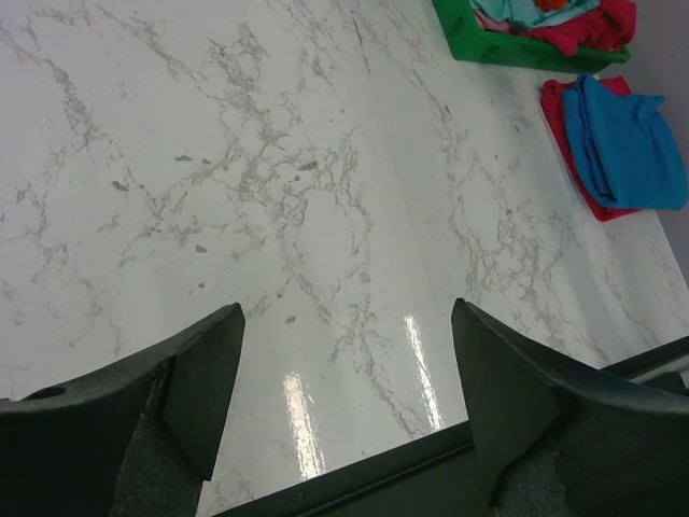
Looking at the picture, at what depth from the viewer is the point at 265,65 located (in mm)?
472

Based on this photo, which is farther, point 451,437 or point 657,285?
point 657,285

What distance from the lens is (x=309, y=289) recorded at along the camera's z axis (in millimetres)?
414

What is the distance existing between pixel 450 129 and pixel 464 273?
0.661 ft

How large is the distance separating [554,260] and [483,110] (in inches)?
9.32

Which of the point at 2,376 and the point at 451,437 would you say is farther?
the point at 451,437

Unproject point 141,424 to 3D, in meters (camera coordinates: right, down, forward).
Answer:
(-0.039, 0.030, 0.077)

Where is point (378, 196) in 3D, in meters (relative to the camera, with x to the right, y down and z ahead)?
(0.032, -0.073, 0.483)

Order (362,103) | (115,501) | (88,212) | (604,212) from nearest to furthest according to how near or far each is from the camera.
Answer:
(115,501) → (88,212) → (362,103) → (604,212)

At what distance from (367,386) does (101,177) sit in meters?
0.307

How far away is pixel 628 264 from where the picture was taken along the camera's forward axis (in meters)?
0.645

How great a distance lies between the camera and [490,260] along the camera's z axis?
52.7 centimetres

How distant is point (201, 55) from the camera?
0.442m

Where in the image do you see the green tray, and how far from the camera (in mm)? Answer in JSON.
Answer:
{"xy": [474, 44], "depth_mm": 591}

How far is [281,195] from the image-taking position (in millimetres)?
432

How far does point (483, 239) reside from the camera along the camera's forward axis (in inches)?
20.93

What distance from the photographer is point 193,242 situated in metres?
0.380

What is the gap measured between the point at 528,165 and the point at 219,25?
44.9 centimetres
